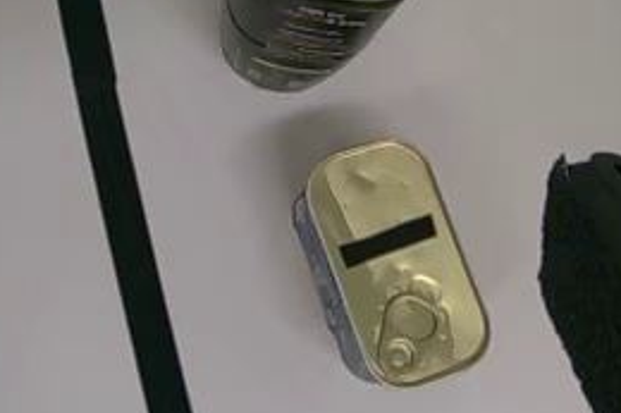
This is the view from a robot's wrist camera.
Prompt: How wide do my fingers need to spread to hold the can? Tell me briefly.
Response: It measures about 2.4 in.

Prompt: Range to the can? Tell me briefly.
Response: Close to 15.2 in.

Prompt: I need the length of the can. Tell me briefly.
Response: Around 3.9 in long.

